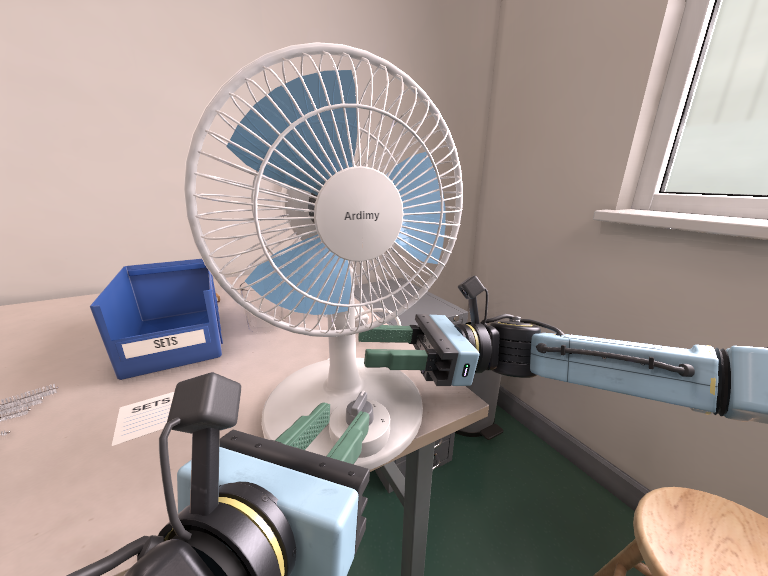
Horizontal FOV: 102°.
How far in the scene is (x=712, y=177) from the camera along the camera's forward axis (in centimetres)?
197.7

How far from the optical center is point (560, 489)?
1.08 metres

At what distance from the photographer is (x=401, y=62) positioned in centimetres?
105.4

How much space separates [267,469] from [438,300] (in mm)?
914

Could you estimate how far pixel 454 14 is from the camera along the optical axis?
1.09 m

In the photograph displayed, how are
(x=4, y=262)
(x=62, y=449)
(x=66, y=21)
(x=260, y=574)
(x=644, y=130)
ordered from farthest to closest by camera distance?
(x=644, y=130)
(x=4, y=262)
(x=66, y=21)
(x=62, y=449)
(x=260, y=574)

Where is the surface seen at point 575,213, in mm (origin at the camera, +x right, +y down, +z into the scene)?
(644, -250, 1046)

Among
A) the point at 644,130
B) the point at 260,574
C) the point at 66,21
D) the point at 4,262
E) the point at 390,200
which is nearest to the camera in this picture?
the point at 260,574

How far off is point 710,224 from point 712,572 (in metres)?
0.69

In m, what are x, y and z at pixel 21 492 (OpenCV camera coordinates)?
(-0.358, 0.202, 0.307)

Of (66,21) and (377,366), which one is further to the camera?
(66,21)

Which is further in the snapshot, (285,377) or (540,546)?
(540,546)

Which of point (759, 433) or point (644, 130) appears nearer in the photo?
point (759, 433)

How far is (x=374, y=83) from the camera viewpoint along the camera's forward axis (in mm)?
1032

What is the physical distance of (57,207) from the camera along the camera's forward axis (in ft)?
2.49

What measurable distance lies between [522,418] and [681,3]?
1.43 meters

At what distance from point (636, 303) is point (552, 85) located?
761mm

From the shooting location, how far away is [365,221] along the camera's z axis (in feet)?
0.87

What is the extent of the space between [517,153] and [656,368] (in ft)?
3.58

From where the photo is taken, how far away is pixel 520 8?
3.620ft

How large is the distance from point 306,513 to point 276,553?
2.0cm

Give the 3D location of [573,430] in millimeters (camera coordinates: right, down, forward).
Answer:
(715, 538, 1174)

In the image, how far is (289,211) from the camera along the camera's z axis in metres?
0.33
